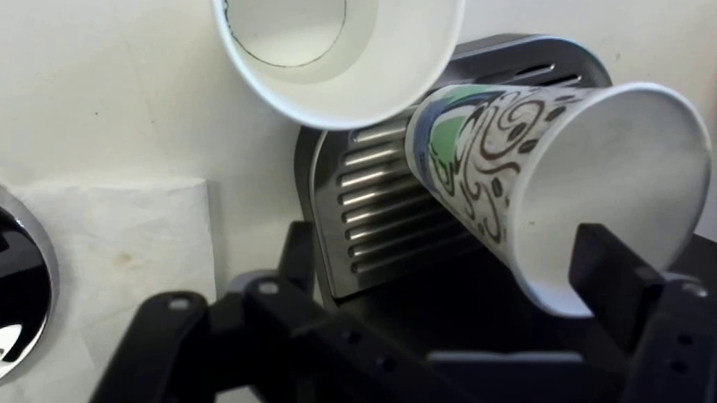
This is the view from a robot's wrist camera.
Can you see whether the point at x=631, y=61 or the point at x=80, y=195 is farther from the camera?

the point at x=631, y=61

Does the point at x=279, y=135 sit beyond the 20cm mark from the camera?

yep

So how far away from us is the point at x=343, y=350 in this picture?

about 8.8cm

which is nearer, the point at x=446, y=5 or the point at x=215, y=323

the point at x=215, y=323

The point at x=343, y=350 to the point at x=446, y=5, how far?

about 15.0cm

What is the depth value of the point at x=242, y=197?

about 29.3cm

